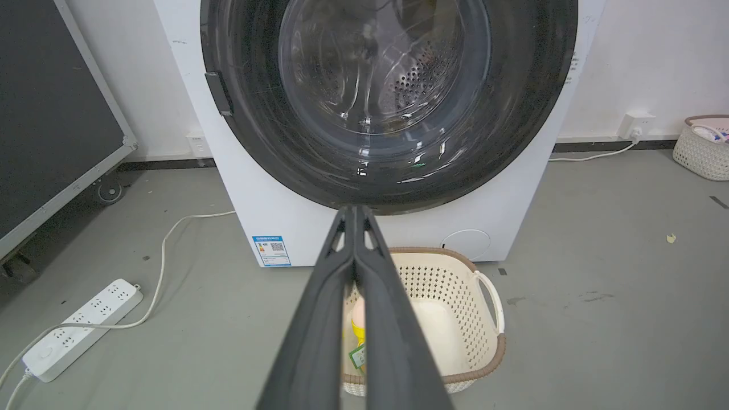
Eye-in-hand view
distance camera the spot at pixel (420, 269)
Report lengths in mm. 583 millimeters or so.
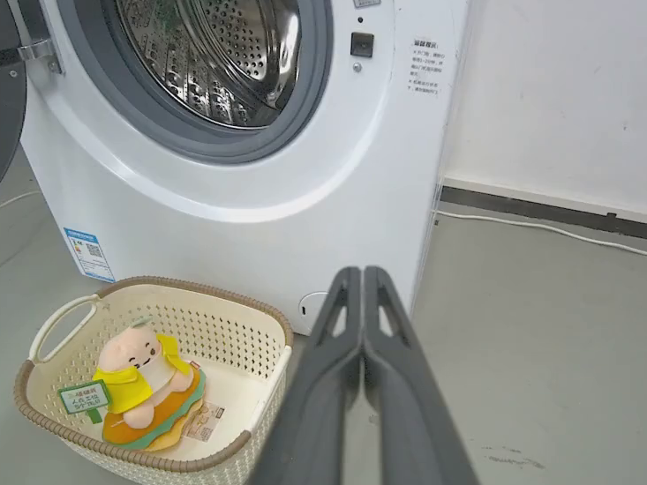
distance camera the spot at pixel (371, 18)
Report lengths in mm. 414 millimeters or so.
